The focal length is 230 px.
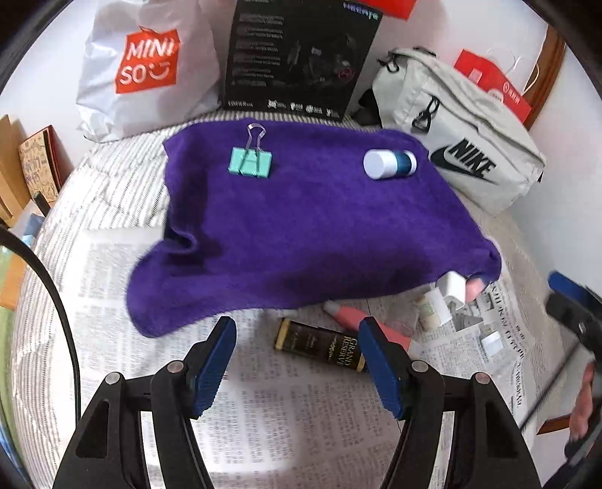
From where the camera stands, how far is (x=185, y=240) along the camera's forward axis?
147 millimetres

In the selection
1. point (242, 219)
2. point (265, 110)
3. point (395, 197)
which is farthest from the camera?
point (265, 110)

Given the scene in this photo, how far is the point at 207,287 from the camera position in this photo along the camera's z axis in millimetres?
128

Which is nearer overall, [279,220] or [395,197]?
[279,220]

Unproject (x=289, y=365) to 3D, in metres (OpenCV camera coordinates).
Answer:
(-0.006, 0.071, 0.146)

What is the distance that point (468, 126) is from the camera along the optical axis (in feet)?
0.81

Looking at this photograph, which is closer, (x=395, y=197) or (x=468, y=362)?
(x=468, y=362)

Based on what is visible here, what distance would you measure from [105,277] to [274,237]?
152mm

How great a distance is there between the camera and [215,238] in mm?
180

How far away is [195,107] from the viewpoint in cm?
26.6

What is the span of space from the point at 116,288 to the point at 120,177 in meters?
0.15

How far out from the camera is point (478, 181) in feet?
0.97

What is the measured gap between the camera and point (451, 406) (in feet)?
0.19

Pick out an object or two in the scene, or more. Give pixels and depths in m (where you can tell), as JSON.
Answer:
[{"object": "teal binder clip", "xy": [251, 163], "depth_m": 0.220}, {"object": "purple towel", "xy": [301, 233], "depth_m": 0.200}, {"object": "black box", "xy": [319, 344], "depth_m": 0.142}, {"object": "pink tube", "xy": [354, 316], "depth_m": 0.163}, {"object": "striped bed", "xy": [104, 176]}, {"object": "blue-and-white bottle", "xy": [389, 163], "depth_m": 0.247}]

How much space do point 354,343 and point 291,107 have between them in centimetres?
36.3

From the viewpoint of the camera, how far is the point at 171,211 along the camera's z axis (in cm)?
15.0

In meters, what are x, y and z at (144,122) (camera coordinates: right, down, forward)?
(-0.217, -0.197, 0.230)

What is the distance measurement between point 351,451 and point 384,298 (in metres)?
0.13
